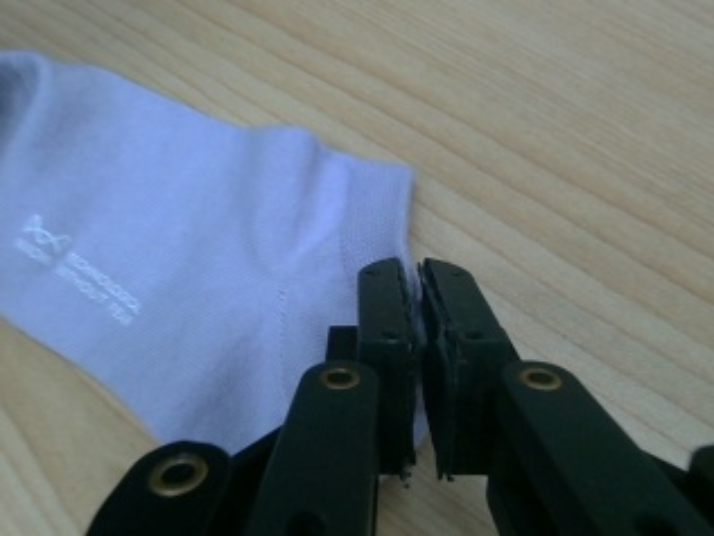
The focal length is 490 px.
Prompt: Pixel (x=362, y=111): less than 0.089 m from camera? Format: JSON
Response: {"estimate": false}

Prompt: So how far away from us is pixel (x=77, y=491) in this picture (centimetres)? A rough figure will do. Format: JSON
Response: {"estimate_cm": 11}

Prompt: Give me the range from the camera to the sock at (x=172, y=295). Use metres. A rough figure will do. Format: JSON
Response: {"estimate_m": 0.11}

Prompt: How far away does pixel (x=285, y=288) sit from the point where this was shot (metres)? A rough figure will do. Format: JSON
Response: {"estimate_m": 0.10}

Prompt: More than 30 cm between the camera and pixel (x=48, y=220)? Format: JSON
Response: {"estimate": false}

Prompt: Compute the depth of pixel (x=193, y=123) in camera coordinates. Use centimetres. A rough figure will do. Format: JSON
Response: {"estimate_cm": 15}

